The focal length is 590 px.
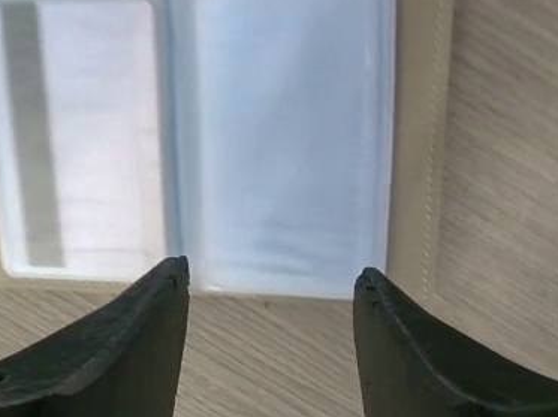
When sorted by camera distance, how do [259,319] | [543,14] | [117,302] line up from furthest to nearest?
[259,319] → [543,14] → [117,302]

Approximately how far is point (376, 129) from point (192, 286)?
78mm

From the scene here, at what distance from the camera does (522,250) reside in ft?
0.616

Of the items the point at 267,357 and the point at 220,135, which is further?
the point at 267,357

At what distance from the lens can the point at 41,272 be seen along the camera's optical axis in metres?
0.200

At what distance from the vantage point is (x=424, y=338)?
0.095 metres

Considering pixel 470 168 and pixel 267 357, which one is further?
pixel 267 357

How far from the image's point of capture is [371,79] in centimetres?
17.2

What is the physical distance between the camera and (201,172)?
0.600ft

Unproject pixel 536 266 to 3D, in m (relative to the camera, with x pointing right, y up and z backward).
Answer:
(0.083, -0.019, -0.189)

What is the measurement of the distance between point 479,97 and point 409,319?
99 millimetres

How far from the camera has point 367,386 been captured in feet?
0.409

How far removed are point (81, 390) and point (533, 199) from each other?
0.155 m

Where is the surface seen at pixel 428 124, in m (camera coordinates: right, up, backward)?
(0.046, 0.026, -0.182)

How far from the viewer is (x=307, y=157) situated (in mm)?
177

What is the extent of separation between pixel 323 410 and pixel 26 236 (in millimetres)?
121

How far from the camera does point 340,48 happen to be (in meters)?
0.169

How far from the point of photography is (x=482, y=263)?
19.0cm

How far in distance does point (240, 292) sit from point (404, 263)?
0.055 meters

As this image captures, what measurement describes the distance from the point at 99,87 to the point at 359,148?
0.270 ft

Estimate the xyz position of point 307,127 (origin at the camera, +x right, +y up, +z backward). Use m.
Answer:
(0.009, 0.024, -0.176)

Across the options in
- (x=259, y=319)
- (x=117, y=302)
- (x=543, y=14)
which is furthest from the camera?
(x=259, y=319)

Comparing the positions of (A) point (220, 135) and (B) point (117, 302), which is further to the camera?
(A) point (220, 135)
